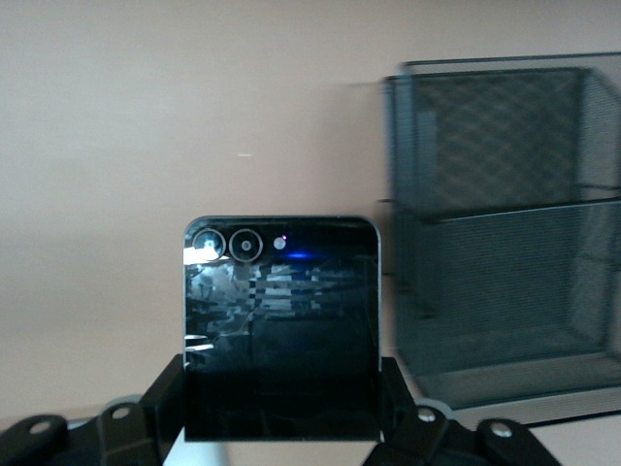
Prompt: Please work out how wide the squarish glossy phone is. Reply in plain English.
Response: Somewhere near 7.4 centimeters.

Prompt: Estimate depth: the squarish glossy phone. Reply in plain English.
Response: 14.4 centimeters, roughly.

